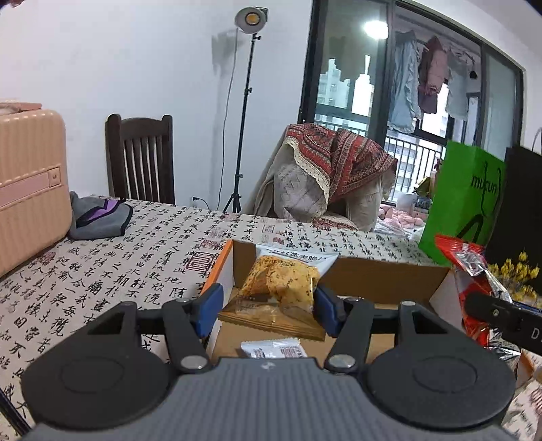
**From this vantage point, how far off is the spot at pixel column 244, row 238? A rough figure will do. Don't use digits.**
forty-eight centimetres

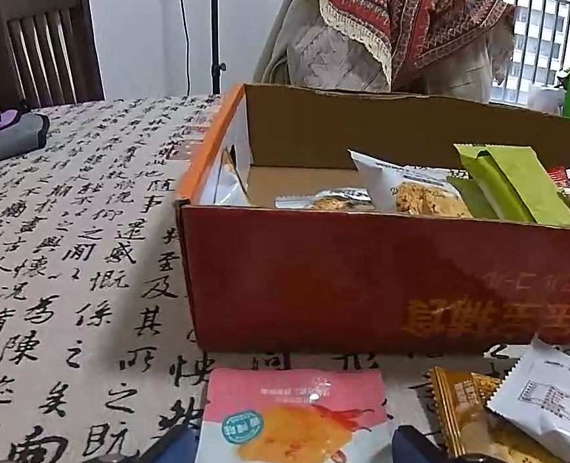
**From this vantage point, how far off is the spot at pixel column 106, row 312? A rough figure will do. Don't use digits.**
twenty-three centimetres

